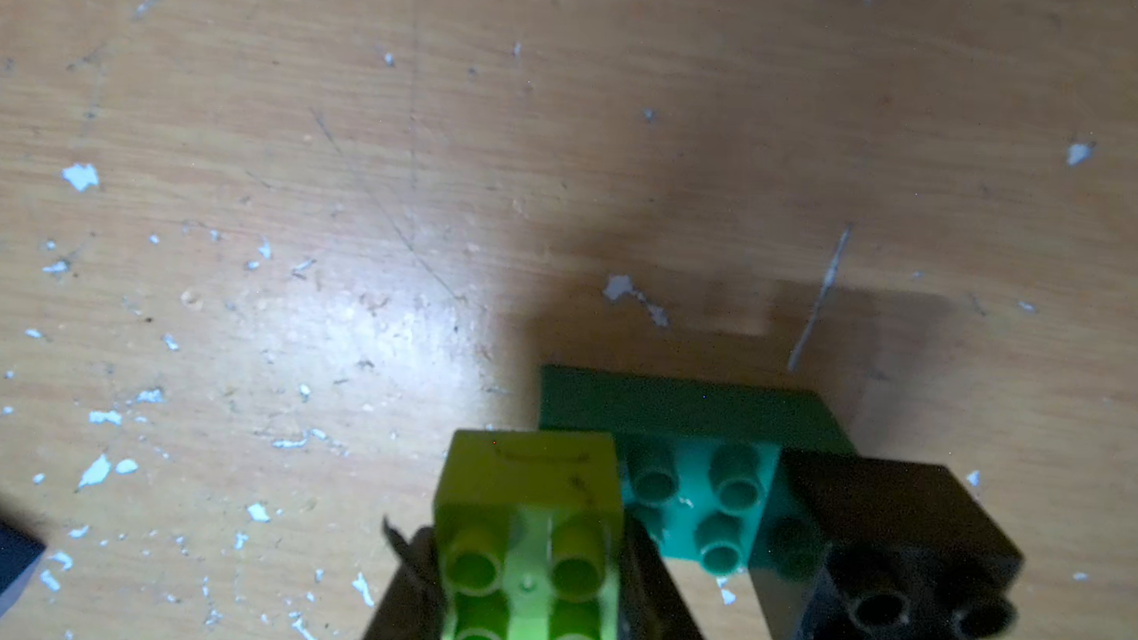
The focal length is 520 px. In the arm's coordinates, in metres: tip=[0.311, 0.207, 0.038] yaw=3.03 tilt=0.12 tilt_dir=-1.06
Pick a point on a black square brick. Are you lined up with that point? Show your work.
Black square brick: pixel (901, 561)
Going straight down, the gripper lands at: (516, 553)
Gap right in the image ≈ 0.062 m
Gap up in the image ≈ 0.009 m
Image right, in the arm's axes = (cos(yaw), sin(yaw)) = (cos(3.03), sin(3.03)) = (-0.994, 0.111)
Image up, in the arm's axes = (-sin(yaw), cos(yaw)) = (-0.111, -0.994)
Move = gap right × image right + gap up × image up = 0.062 × (-0.994, 0.111) + 0.009 × (-0.111, -0.994) = (-0.063, -0.002) m
Target = tip + move = (0.311, 0.207) + (-0.063, -0.002) = (0.248, 0.205) m
Length of the move = √((-0.063)² + (-0.002)²) = 0.063 m
Lined up (within 0.02 m)? 0.063 ≥ 0.02, so no
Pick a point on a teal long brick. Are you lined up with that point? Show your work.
Teal long brick: pixel (697, 487)
Going straight down, the gripper lands at: (516, 553)
Gap right in the image ≈ 0.035 m
Gap up in the image ≈ 0.004 m
Image right, in the arm's axes = (cos(yaw), sin(yaw)) = (cos(3.03), sin(3.03)) = (-0.994, 0.111)
Image up, in the arm's axes = (-sin(yaw), cos(yaw)) = (-0.111, -0.994)
Move = gap right × image right + gap up × image up = 0.035 × (-0.994, 0.111) + 0.004 × (-0.111, -0.994) = (-0.035, 0.000) m
Target = tip + move = (0.311, 0.207) + (-0.035, 0.000) = (0.276, 0.207) m
Length of the move = √((-0.035)² + 0.000²) = 0.035 m
Lined up (within 0.02 m)? 0.035 ≥ 0.02, so no
